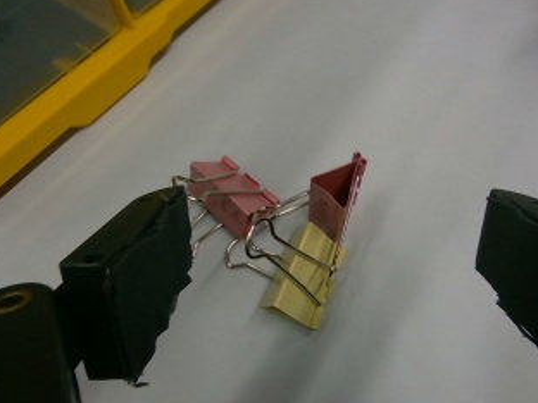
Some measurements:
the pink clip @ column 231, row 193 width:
3 cm.
